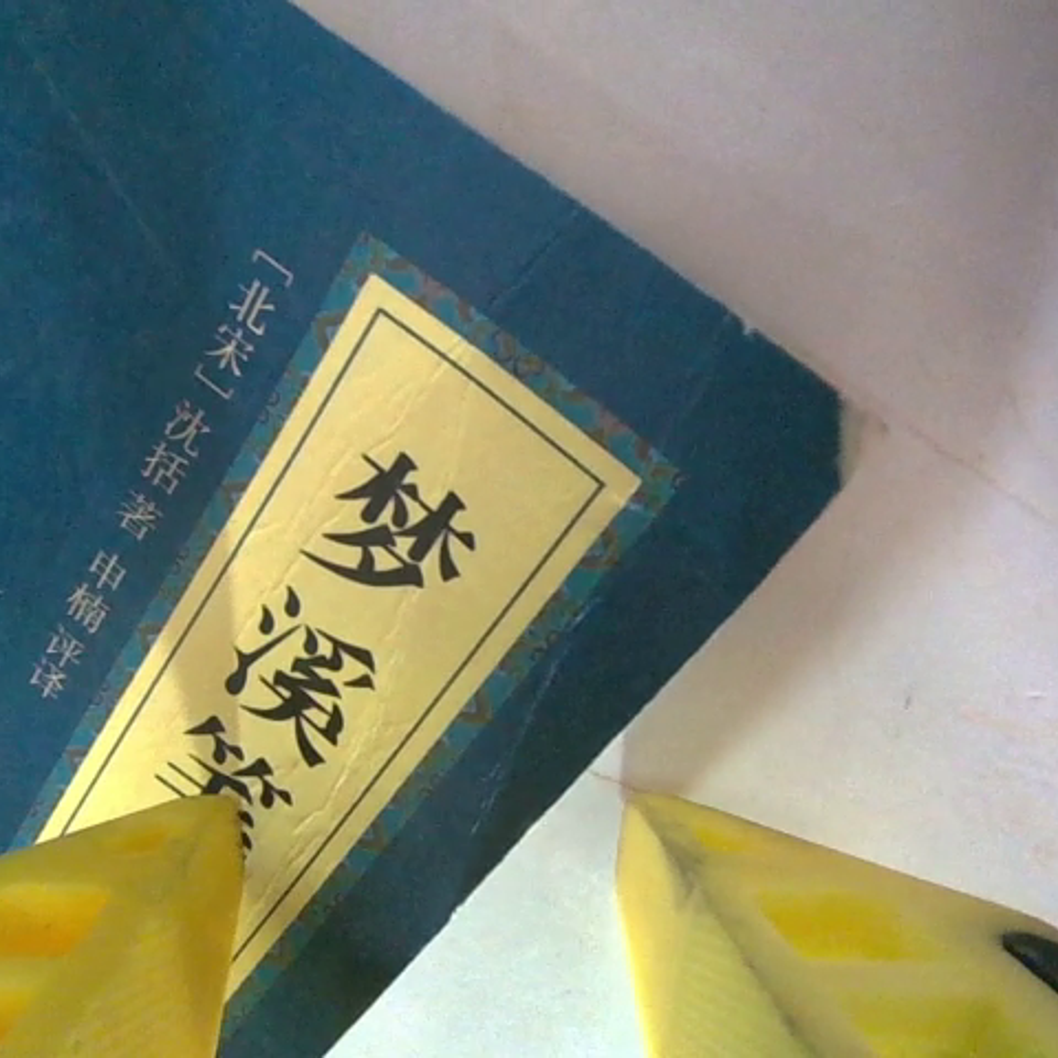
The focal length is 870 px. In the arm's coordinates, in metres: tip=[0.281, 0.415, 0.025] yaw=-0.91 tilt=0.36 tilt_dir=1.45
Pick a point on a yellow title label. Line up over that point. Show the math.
Yellow title label: at (419, 505)
Spot straight below the gripper: (431, 839)
Gap right in the image ≈ -0.002 m
Gap up in the image ≈ 0.037 m
Image right, in the arm's axes = (cos(yaw), sin(yaw)) = (cos(-0.91), sin(-0.91)) = (0.614, -0.790)
Image up, in the arm's axes = (-sin(yaw), cos(yaw)) = (0.790, 0.614)
Move = gap right × image right + gap up × image up = -0.002 × (0.614, -0.790) + 0.037 × (0.790, 0.614) = (0.028, 0.024) m
Goal = tip + move = (0.281, 0.415) + (0.028, 0.024) = (0.309, 0.439) m
Distance to move = √(0.028² + 0.024²) = 0.037 m
Lined up already (within 0.02 m)? 0.037 ≥ 0.02, so no
